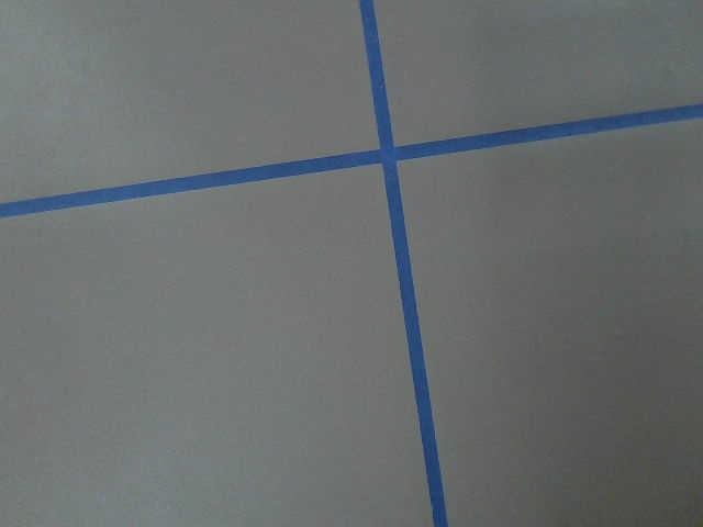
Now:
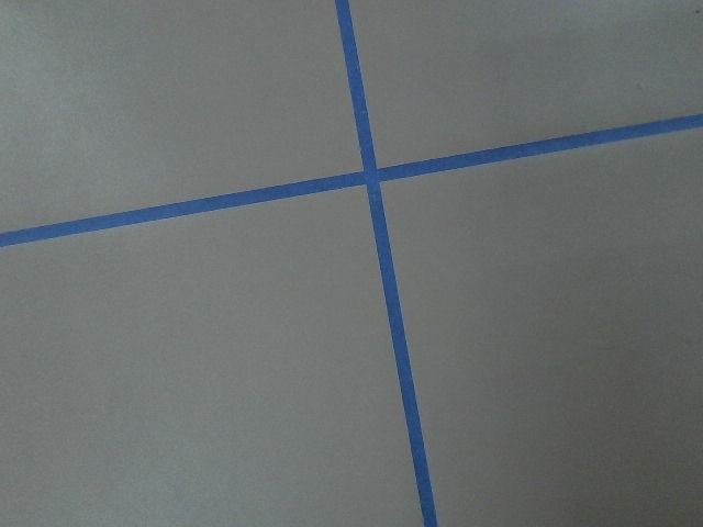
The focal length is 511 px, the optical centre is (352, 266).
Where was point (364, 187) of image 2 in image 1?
[380, 166]
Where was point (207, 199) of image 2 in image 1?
[215, 174]
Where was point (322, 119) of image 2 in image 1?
[338, 93]
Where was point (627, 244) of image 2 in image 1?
[650, 232]
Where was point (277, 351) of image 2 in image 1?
[285, 334]
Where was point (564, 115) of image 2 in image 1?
[589, 97]
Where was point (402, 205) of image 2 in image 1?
[419, 186]
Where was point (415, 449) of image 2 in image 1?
[425, 437]
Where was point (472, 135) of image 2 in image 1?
[494, 115]
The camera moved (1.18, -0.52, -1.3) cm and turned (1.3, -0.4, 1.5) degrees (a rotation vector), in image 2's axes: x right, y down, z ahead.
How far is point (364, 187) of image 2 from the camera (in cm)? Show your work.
In image 1: (380, 166)
Lens distortion: small
With the camera's turn undone = (380, 166) rotated by (-1.3, 0.4, -1.5) degrees = (381, 177)
Shift in x = 381 - 364 = 17 px
Pixels from centre = 381 - 352 = 29 px
Depth = (focal length * move right - pixels from centre * move ahead) / shift = (511 * 1.18 - 29 * (-1.3)) / 17 = (602.98 - (-37.7)) / 17 = 640.68 / 17 = 37.7 cm
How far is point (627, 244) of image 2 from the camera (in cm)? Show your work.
In image 1: (650, 232)
Lens distortion: small
With the camera's turn undone = (650, 232) rotated by (-1.3, 0.4, -1.5) degrees = (654, 236)
Shift in x = 654 - 627 = 27 px
Pixels from centre = 654 - 352 = 302 px
Depth = (focal length * move right - pixels from centre * move ahead) / shift = (511 * 1.18 - 302 * (-1.3)) / 27 = (602.98 - (-392.6)) / 27 = 995.58 / 27 = 36.9 cm
